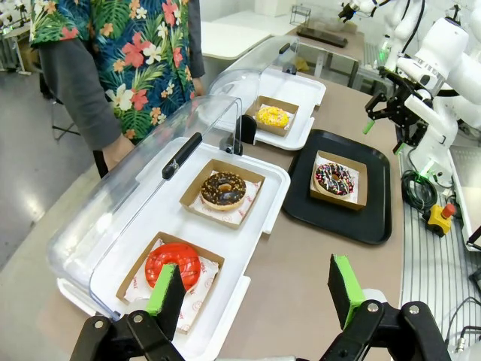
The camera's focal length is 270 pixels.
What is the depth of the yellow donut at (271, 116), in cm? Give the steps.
Physical size ~ 8.7 cm
Edge pixels: (257, 113), (287, 119)
Size in the image = sqrt((287 - 257)**2 + (119 - 113)**2) = 31 px
Depth = focal length * physical size / size in the image = 270 * 8.7 / 31 = 75.8 cm
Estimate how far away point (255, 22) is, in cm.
166.6
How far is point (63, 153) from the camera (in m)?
1.836
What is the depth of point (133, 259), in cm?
45.7
